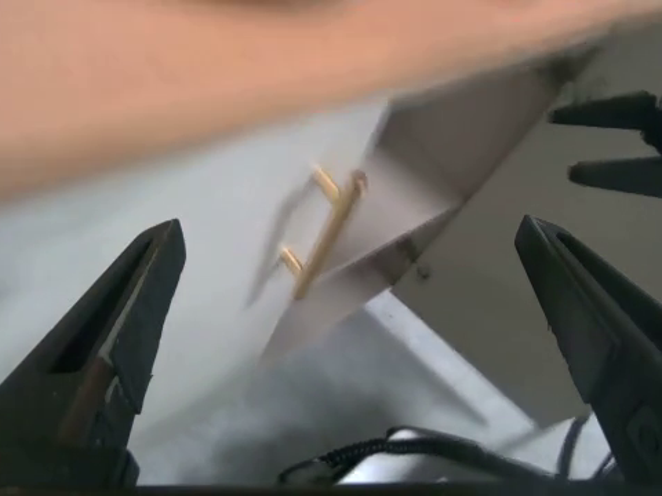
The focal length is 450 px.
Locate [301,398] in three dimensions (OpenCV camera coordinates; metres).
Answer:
(-0.055, 0.280, 0.830)

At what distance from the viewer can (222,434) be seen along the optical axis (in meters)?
0.746

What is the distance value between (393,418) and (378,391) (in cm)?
5.7

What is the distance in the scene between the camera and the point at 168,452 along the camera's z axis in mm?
702

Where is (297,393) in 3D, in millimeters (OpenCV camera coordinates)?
(-63, 270, 832)

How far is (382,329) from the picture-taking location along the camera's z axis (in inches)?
38.13

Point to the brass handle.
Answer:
(330,237)

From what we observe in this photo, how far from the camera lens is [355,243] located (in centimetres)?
59.6

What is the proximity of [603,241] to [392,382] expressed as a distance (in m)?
0.482

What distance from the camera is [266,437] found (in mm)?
773

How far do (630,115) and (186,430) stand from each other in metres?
0.724

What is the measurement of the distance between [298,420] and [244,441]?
0.104 metres

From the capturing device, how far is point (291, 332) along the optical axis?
0.813 metres

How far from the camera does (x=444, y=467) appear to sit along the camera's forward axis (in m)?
0.611

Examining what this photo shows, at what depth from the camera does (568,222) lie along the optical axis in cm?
63.6
